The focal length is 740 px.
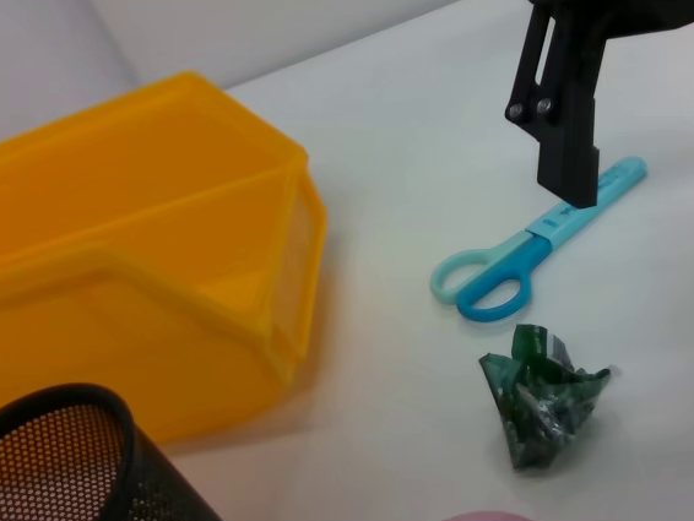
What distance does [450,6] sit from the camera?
2.041 ft

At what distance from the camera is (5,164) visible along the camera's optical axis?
15.65 inches

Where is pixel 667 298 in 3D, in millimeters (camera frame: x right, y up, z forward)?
(128, -15, 299)

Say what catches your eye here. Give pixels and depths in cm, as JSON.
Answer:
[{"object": "scissors", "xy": [533, 242], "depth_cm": 34.5}]

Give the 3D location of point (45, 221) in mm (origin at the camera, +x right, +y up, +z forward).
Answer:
(-167, 22, 419)

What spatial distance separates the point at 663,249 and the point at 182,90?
23.3cm

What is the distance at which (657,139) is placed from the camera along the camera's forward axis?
14.95 inches

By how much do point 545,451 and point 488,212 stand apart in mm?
163

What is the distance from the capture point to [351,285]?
0.389 m

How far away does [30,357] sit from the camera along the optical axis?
30.8cm

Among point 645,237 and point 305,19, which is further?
point 305,19

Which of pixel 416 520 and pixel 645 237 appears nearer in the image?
pixel 416 520

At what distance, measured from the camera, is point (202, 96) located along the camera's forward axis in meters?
0.367

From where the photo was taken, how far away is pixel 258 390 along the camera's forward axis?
312 mm

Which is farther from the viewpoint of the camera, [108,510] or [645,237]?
[645,237]

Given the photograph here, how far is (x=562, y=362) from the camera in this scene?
10.41 inches

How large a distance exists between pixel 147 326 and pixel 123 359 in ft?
0.083

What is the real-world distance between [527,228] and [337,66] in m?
0.322
